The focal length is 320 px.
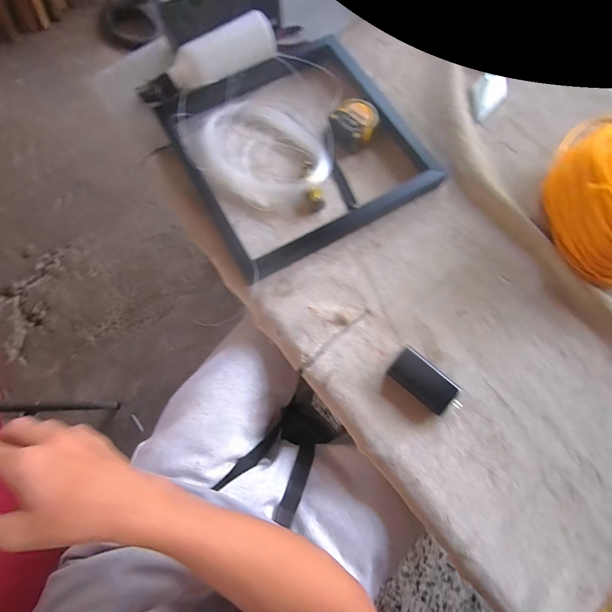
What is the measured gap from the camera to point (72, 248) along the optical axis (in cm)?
134.4

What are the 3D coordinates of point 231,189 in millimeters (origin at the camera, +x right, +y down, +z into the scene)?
(-113, -178, 486)

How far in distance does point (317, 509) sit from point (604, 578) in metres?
0.319

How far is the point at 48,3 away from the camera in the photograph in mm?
1643

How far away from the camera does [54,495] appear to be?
0.724 ft

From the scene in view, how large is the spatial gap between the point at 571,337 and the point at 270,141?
526 millimetres

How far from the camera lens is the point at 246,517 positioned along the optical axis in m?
0.296

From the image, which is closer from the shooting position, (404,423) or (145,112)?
(404,423)

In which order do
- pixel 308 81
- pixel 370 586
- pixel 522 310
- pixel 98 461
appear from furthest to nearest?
1. pixel 308 81
2. pixel 522 310
3. pixel 370 586
4. pixel 98 461

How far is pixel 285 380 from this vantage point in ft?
1.606

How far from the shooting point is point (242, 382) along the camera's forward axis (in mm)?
435

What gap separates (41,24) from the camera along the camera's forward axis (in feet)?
5.244

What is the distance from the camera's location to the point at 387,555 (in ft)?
1.307

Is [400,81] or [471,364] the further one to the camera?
[400,81]

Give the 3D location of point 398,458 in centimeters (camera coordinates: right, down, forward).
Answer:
(11.3, 18.7, 39.0)

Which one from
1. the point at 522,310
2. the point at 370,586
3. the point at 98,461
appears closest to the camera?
the point at 98,461

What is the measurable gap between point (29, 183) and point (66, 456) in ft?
5.545

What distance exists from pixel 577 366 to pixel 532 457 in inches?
5.30

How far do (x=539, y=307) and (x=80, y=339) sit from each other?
1416 mm

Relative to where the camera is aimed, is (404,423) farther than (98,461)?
Yes

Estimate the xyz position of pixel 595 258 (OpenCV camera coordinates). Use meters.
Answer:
(0.385, -0.063, 0.424)

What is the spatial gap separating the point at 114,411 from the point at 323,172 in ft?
3.580

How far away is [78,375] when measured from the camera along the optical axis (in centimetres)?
115.8
